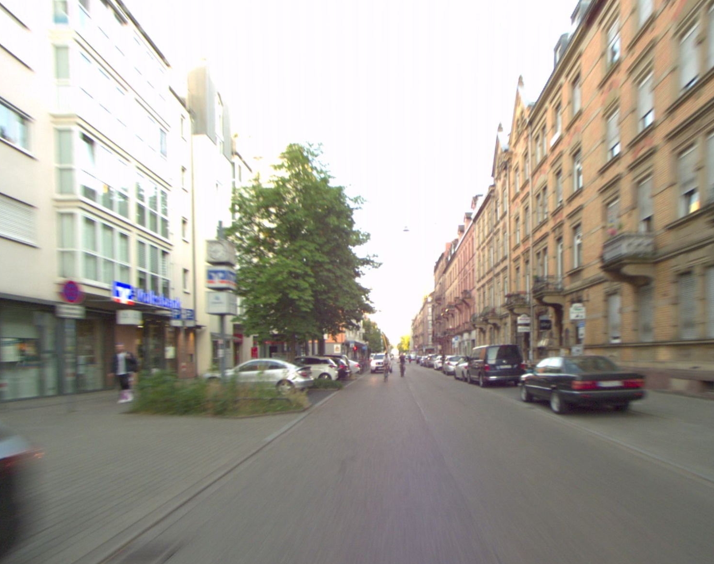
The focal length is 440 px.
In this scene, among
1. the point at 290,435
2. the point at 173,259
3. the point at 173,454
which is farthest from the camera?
the point at 173,259

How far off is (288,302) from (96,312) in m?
7.20

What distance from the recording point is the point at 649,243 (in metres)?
14.0

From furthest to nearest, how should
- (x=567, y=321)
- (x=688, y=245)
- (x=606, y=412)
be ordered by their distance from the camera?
(x=567, y=321)
(x=688, y=245)
(x=606, y=412)

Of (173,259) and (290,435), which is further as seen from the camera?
(173,259)

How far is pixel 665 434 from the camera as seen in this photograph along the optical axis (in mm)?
7520

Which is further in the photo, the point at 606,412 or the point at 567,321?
the point at 567,321

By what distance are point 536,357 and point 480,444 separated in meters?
20.5

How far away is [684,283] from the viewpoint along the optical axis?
1276 cm

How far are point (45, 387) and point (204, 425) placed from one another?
809 centimetres

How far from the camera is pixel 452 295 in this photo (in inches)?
2608

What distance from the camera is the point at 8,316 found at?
14.1 m

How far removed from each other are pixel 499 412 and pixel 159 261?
644 inches

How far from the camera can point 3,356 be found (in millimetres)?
13503

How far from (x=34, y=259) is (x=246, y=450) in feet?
37.6

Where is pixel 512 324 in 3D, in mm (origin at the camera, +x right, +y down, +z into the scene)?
(11583, 3192, 31422)

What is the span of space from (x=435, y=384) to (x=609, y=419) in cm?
1348

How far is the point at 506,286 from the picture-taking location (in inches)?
1352

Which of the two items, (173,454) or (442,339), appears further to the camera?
(442,339)

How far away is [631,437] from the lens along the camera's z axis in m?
7.51

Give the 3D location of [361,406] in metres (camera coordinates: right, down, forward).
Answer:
(0.20, 4.00, 13.63)

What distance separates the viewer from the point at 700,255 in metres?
11.8

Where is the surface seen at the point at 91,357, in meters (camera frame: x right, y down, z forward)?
(-10.44, 3.14, 18.24)
